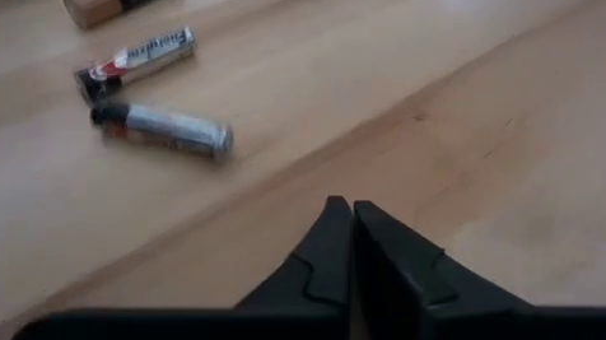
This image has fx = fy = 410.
Input: how big is the small battery at column 141, row 60 lengthwise
Output: 4.3cm
Input: What depth does the camera see the small battery at column 141, row 60 at?
Output: 13.9cm
